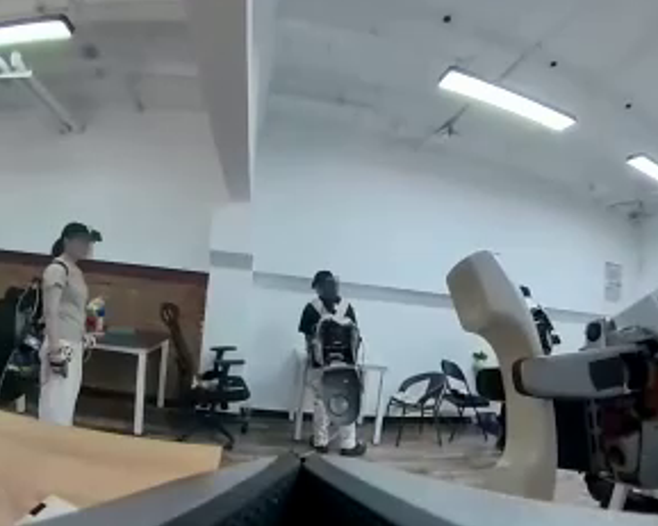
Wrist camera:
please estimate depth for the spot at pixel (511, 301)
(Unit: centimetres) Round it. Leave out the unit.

23

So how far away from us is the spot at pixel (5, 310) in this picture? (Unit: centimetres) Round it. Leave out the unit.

248

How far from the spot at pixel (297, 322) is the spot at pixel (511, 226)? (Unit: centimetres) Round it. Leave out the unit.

282

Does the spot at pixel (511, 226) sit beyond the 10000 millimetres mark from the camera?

no

